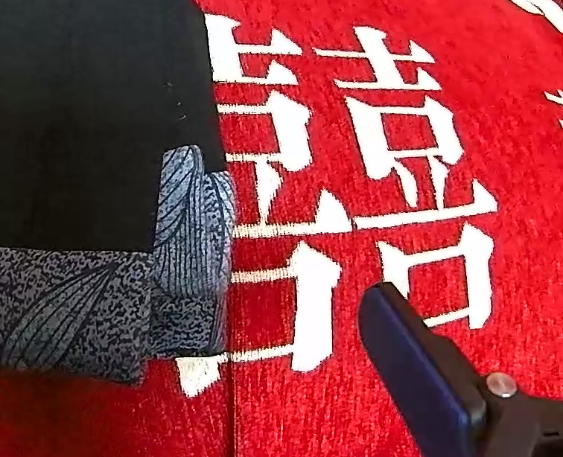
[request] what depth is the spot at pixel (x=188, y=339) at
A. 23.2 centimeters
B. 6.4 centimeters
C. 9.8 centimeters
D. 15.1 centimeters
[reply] D.
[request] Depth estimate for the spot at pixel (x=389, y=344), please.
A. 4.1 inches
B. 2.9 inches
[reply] A.
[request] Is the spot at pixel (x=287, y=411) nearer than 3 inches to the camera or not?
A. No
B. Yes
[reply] A.
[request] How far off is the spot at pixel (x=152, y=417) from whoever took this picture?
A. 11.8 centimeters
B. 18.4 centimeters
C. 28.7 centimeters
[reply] B.
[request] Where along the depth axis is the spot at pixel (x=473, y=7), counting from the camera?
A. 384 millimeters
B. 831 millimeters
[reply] A.
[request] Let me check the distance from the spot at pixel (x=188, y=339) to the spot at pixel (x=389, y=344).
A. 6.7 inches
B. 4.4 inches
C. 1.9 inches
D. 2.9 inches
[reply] D.
